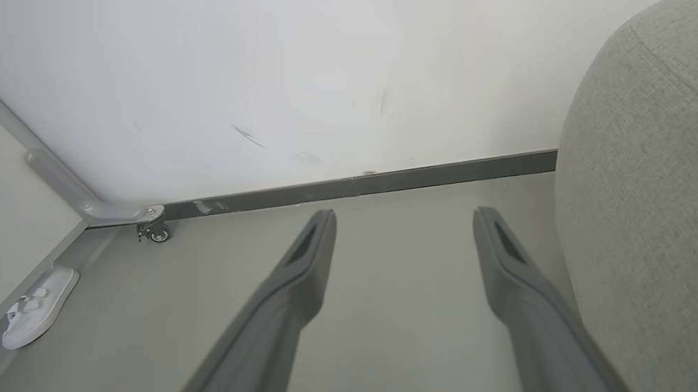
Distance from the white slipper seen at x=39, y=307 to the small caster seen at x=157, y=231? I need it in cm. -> 24.6 cm
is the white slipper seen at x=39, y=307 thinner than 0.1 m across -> yes
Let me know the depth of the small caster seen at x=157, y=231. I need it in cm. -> 73.1 cm
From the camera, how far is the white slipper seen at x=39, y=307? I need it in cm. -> 64.2 cm
